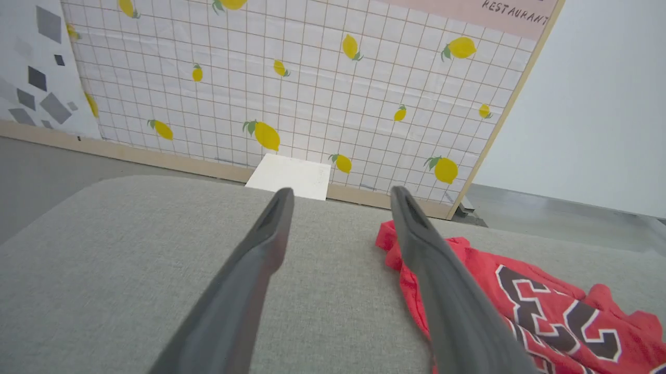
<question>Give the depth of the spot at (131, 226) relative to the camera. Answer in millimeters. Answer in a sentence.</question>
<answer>The spot at (131, 226) appears at a camera distance of 253mm.</answer>
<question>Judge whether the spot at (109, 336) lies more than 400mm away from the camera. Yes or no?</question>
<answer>No</answer>
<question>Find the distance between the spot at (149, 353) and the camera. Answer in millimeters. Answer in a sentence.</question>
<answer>In this image, the depth of the spot at (149, 353) is roughly 160mm.</answer>
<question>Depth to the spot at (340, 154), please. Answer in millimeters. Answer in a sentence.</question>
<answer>The depth of the spot at (340, 154) is 818mm.</answer>
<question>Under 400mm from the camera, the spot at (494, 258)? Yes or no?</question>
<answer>Yes</answer>
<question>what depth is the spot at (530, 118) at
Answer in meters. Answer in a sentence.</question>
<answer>The spot at (530, 118) has a depth from the camera of 0.905m.</answer>
